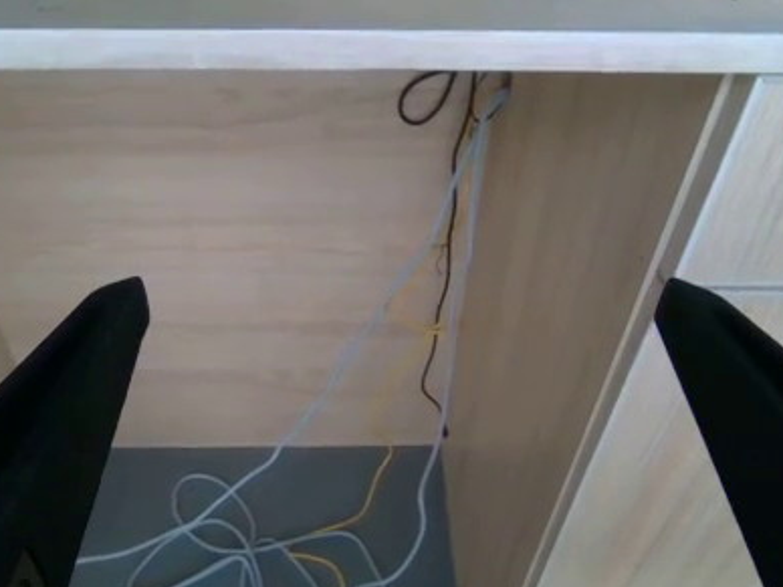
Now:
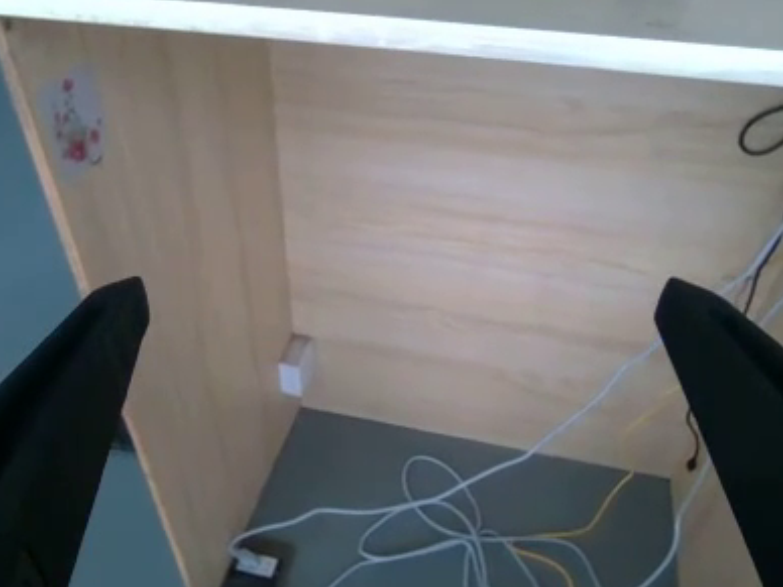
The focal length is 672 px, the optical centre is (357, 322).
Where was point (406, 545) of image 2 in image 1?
[178, 576]
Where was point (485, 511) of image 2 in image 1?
[259, 519]
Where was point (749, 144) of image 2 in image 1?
[409, 114]
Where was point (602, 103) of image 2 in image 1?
[255, 90]
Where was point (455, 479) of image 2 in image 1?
[225, 491]
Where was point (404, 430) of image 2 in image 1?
[173, 451]
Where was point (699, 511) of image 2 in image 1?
[456, 477]
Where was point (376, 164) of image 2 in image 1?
[45, 181]
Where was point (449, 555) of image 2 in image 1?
[224, 575]
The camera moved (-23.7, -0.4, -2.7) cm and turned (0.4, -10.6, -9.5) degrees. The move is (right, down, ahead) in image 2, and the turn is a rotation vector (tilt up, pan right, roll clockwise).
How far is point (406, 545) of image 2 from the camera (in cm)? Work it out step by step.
Same point in image 1: (178, 576)
Lens distortion: small
Corrected for the turn = (178, 576) rotated by (-0.4, 10.6, 9.5) degrees = (267, 550)
Disparity in x = 267 - 406 = -139 px
Pixels from centre = 267 - 357 = -90 px
Depth = (focal length * move right - pixels from centre * move ahead) / disparity = (672 * (-23.7) - (-90) * (-2.7)) / (-139) = (-15926.4 - 243) / (-139) = -16169.4 / (-139) = 116.3 cm
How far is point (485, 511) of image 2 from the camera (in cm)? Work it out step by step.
Same point in image 1: (259, 519)
Lens distortion: small
Corrected for the turn = (259, 519) rotated by (-0.4, 10.6, 9.5) degrees = (352, 513)
Disparity in x = 352 - 485 = -133 px
Pixels from centre = 352 - 357 = -5 px
Depth = (focal length * move right - pixels from centre * move ahead) / disparity = (672 * (-23.7) - (-5) * (-2.7)) / (-133) = (-15926.4 - 13.5) / (-133) = -15939.9 / (-133) = 119.8 cm
